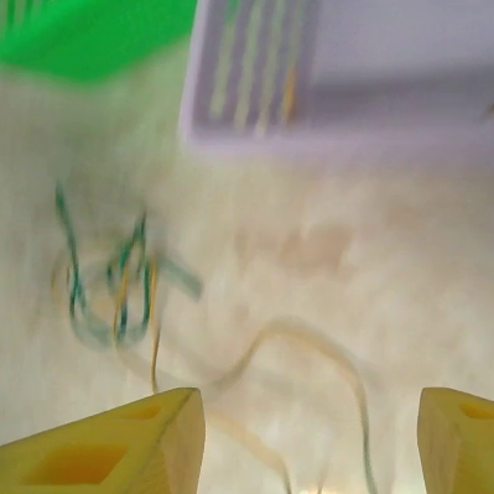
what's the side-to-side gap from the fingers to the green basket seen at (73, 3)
11.7 cm left

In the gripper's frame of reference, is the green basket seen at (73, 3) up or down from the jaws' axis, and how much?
6.9 cm up

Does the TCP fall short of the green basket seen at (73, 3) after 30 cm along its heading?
no

